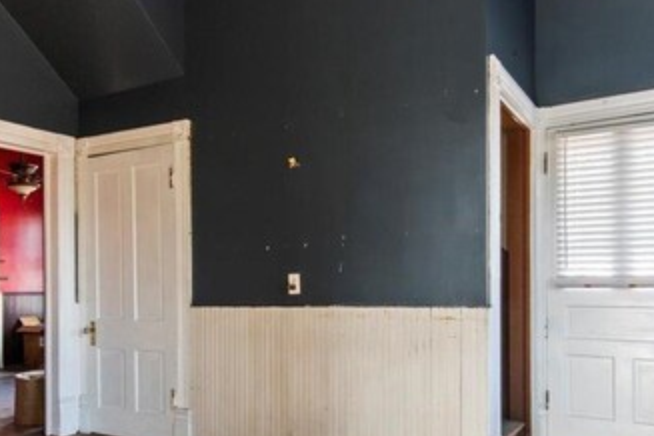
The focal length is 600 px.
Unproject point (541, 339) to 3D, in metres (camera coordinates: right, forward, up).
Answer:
(1.49, 4.09, -0.85)

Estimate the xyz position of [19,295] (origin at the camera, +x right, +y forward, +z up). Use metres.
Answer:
(-4.19, 8.30, -1.07)

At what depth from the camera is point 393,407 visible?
3339 mm

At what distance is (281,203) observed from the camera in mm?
3929

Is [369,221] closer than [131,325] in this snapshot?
Yes

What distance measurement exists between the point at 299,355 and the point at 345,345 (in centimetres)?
34

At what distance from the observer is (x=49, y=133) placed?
473 cm

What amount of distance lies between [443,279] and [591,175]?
1.49m

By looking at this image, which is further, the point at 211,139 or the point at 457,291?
the point at 211,139

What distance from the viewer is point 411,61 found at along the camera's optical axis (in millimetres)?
3502

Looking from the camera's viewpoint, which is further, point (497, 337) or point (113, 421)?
point (113, 421)

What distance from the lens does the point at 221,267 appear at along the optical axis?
415 cm

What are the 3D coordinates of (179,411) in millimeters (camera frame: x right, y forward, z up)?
(-1041, 4185, -1370)

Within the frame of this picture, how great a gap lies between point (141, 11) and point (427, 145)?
221 centimetres

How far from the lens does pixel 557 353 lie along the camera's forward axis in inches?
159

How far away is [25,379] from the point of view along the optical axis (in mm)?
4903

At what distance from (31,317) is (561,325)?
23.5 feet

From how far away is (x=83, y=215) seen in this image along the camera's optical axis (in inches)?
191

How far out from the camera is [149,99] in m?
4.62

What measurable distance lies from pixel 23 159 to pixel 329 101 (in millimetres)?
5963

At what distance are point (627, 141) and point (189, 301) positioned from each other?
3131 millimetres
